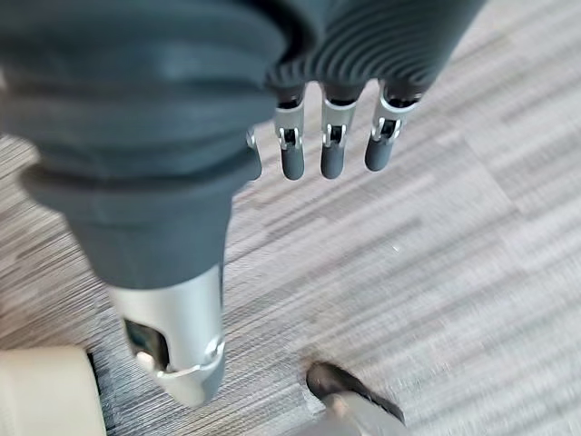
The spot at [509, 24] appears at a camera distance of 25 inches.
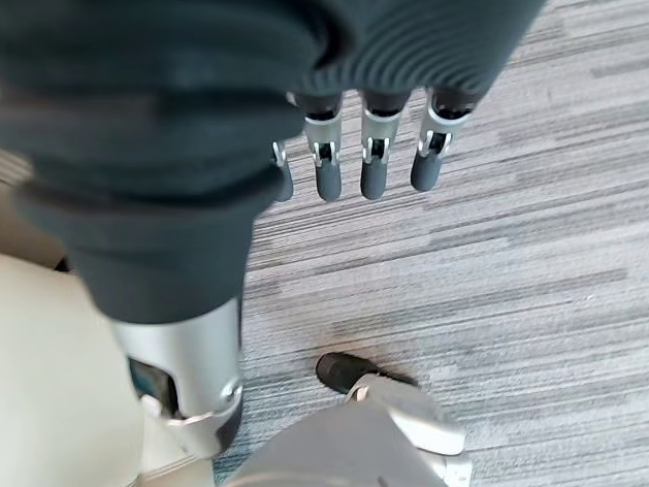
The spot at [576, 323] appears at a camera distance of 22 inches.
